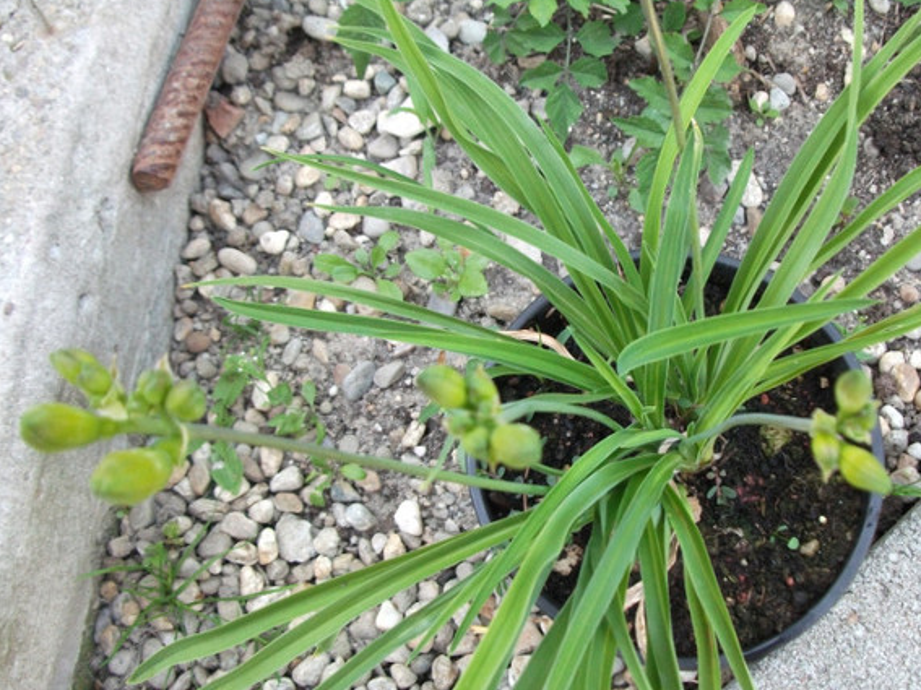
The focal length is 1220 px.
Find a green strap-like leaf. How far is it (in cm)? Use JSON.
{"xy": [726, 328], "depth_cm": 57.4}
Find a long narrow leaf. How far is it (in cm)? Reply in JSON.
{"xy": [325, 596], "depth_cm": 61.4}
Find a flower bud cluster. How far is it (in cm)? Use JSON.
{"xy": [119, 418], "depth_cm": 45.7}
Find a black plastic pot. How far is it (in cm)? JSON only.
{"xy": [869, 500], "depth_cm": 73.0}
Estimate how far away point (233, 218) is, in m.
0.938
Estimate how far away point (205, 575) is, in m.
0.854
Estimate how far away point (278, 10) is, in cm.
98.1
